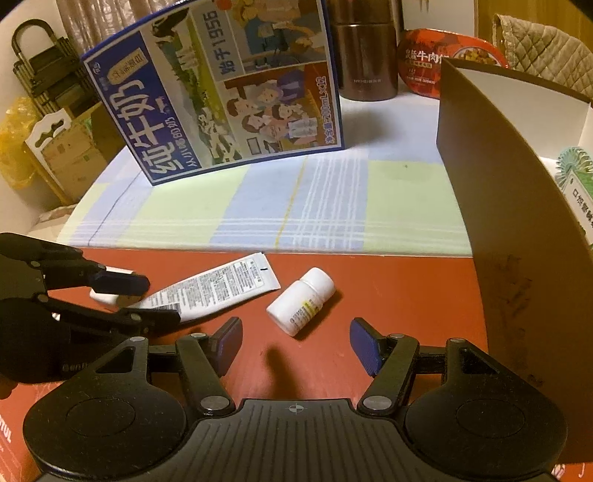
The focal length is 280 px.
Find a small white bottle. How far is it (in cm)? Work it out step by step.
Position in the image: (303, 298)
Edge pixels: (277, 324), (327, 275)
Size in the image = sqrt((327 - 277)^2 + (324 - 275)^2) = 70 px
Real size ≈ 4.9 cm
Distance from the camera = focal length * real size / size in the image = 280 * 4.9 / 70 = 19.6 cm
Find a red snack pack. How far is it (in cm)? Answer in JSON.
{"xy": [423, 49], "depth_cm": 33.2}
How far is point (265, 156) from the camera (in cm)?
32.8
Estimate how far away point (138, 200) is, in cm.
35.0
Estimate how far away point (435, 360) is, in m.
0.082
